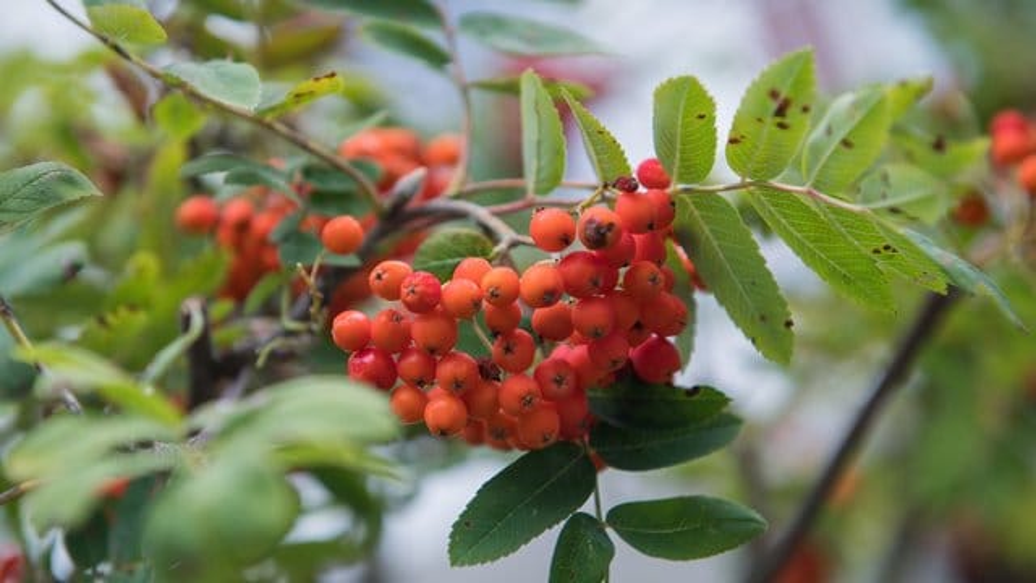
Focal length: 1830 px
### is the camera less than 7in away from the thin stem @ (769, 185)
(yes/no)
no

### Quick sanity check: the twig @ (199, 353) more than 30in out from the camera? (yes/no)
no

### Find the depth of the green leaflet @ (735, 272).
15.7in

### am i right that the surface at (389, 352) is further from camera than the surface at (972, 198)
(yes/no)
no

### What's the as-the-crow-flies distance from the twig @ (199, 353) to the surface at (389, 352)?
3.5in

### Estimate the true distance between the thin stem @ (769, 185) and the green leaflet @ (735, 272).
0.8in

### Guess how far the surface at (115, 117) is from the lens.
22.8in

